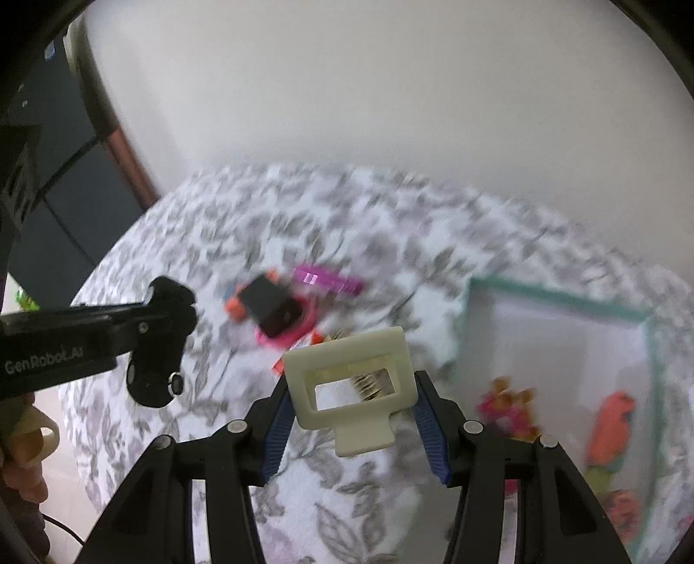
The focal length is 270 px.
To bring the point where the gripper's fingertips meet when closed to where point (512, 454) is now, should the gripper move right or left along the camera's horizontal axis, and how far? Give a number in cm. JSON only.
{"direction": "right", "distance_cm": 4.9}

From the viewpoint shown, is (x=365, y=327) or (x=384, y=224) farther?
(x=384, y=224)

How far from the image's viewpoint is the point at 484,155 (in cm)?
31.2

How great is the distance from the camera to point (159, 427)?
0.21 m

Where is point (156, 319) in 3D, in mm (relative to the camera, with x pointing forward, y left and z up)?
(101, 92, -7)

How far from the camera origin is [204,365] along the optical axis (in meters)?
0.24

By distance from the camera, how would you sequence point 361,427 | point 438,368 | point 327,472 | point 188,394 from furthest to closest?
1. point 188,394
2. point 438,368
3. point 327,472
4. point 361,427

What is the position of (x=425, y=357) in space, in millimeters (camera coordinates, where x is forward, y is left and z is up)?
(214, -61, -43)

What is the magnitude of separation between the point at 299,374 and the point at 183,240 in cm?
44.0

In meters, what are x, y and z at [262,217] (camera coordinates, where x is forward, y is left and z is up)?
(0.382, 0.139, 0.137)

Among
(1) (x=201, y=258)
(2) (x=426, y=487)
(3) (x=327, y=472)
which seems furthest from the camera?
(1) (x=201, y=258)

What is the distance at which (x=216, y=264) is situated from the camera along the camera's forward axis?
0.34 meters

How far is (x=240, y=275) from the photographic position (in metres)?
0.31

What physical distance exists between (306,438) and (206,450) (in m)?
0.14

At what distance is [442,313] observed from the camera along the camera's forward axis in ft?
0.77

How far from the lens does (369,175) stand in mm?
397

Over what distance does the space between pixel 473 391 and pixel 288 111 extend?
55.1 centimetres

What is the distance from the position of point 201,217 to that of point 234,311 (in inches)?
11.95

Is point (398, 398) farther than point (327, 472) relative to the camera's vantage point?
No

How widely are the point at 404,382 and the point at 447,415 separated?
0.02 metres

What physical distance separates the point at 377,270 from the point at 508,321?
0.461 feet

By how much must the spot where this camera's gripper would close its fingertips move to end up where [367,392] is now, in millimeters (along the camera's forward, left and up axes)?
(56, -10, -26)

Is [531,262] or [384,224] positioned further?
[384,224]

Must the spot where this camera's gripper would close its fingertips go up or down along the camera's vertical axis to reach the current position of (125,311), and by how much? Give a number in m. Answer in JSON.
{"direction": "up", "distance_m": 0.034}

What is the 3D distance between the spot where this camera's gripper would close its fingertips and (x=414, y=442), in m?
0.09

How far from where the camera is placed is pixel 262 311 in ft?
0.70

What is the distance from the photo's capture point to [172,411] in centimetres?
21.8
